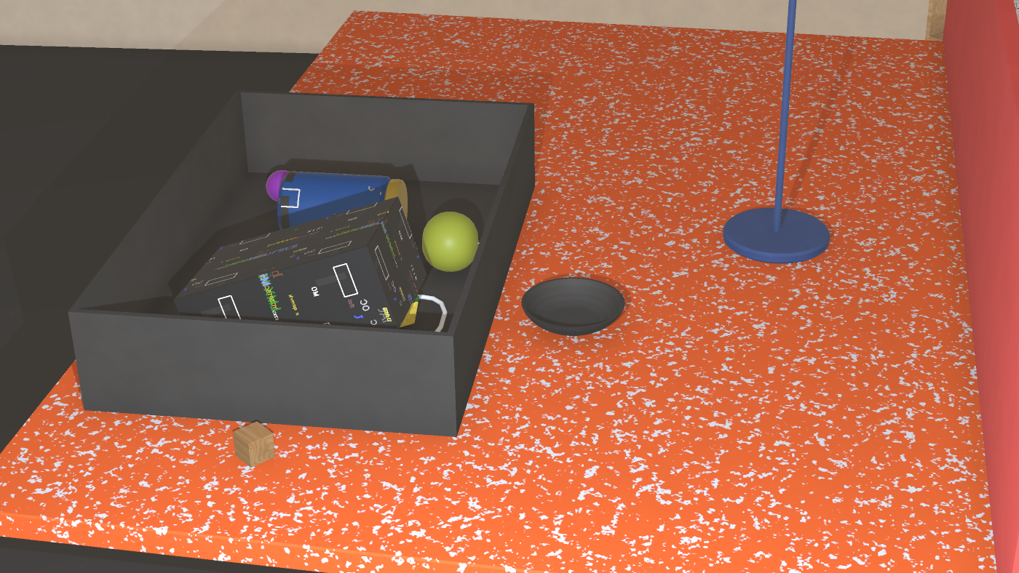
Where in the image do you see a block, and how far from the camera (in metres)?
(253,444), 1.660 metres

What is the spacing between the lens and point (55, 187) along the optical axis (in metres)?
4.038

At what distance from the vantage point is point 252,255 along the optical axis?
1.800 m

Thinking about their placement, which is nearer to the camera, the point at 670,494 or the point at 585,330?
the point at 670,494

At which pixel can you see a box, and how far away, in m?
(315, 273), 1.703 m

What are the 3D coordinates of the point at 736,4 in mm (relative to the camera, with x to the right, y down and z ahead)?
(623, -776, 4593)

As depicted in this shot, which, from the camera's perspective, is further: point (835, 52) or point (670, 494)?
point (835, 52)

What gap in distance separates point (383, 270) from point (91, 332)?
30.6cm

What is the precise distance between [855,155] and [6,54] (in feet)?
10.548

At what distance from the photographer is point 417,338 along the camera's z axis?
65.39 inches

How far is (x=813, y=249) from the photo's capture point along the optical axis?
203.3 centimetres

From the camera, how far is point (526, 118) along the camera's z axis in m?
2.129

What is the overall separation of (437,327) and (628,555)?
0.449m

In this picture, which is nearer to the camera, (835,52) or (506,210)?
(506,210)

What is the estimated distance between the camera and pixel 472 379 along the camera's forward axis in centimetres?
179.4

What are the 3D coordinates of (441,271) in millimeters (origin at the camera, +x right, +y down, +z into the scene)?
(-82, -18, 2018)

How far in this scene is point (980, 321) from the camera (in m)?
1.806

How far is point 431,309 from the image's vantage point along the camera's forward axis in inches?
76.29

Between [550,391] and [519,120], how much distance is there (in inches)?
20.28
